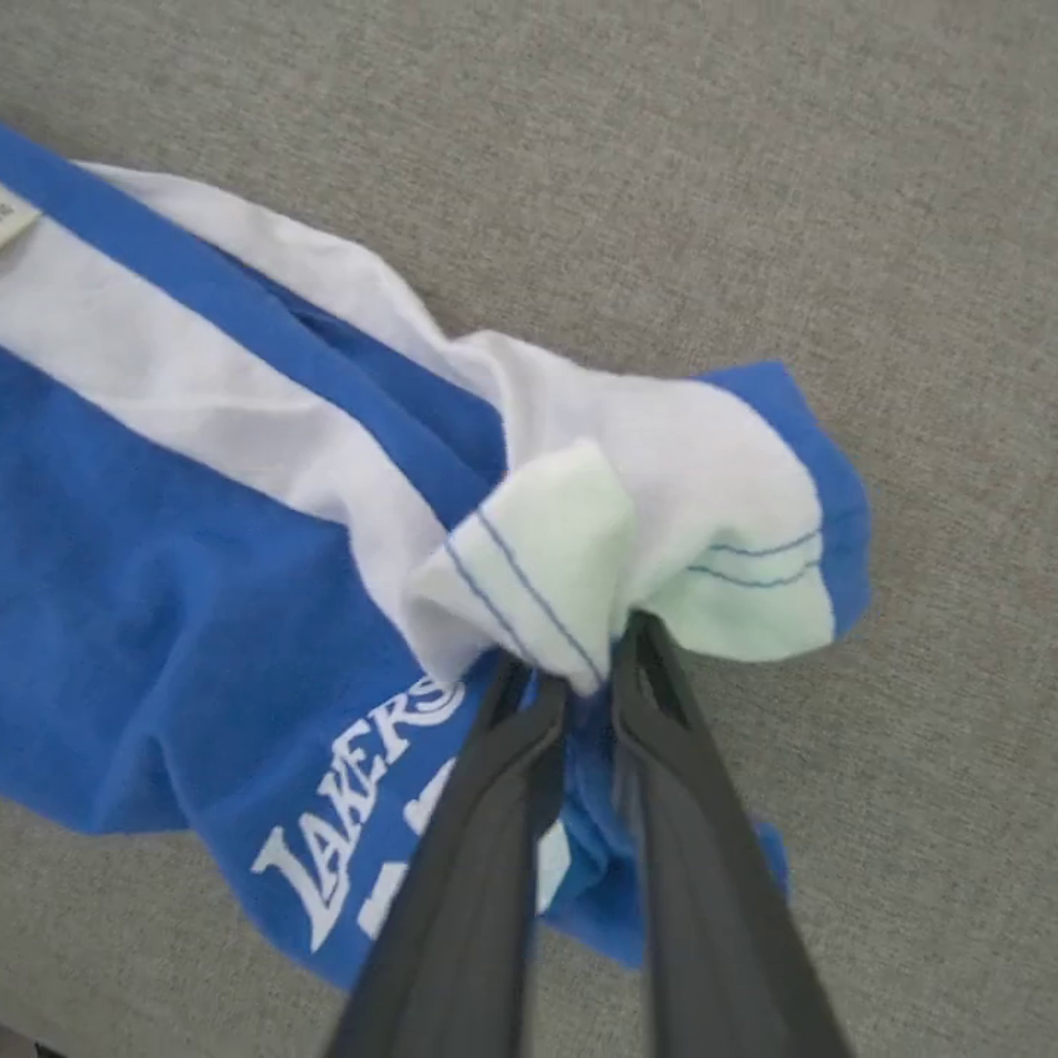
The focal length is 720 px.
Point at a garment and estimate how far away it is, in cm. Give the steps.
Location: (147, 516)
Endpoints: (78, 826), (287, 221)
Apparent span = √((287 - 78)² + (826 - 221)²) = 640 px
Real span ≈ 13.3 cm
Distance from the camera = focal length × real span / apparent span = 720 × 13.3 / 640 = 15.0 cm
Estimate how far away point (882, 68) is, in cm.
18.5
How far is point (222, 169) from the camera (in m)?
0.169
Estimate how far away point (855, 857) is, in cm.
16.3
